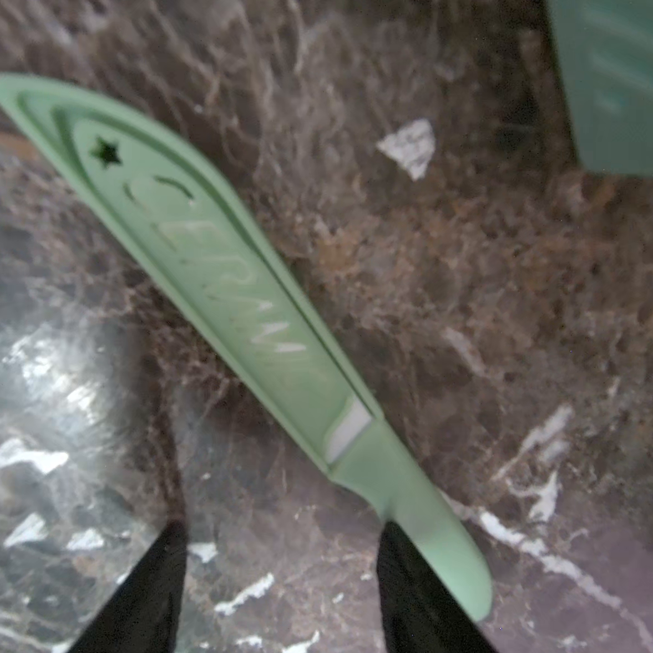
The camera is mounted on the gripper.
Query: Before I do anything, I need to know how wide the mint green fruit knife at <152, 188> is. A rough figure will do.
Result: 2 cm.
